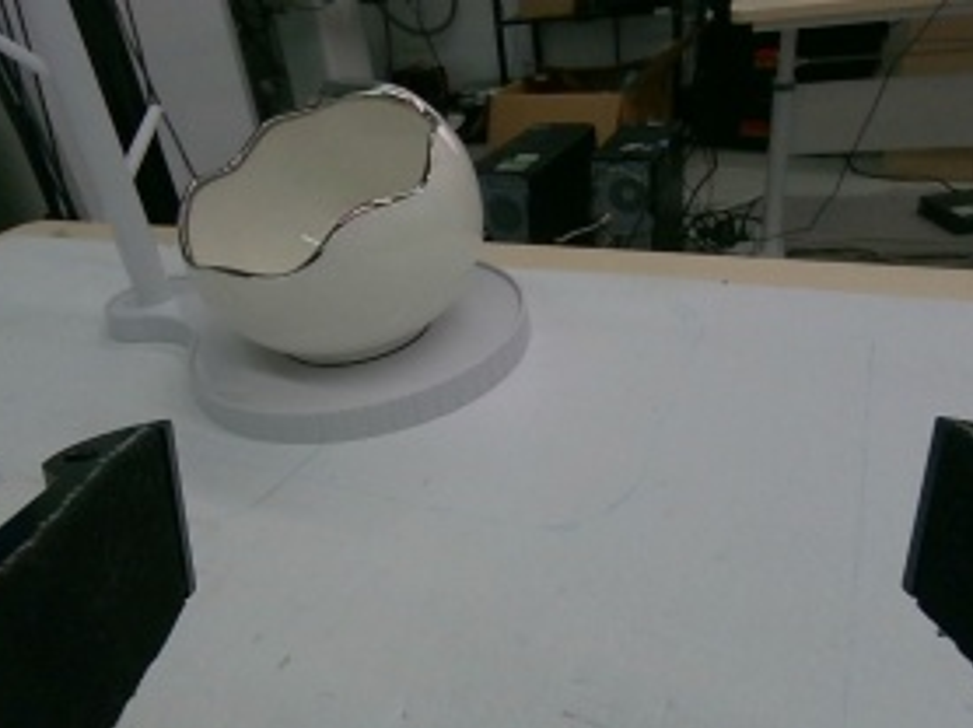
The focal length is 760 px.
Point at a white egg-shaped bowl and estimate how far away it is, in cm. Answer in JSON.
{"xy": [309, 208], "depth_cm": 38.3}
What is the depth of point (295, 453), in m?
0.314
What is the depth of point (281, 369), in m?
0.348
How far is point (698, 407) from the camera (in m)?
0.303
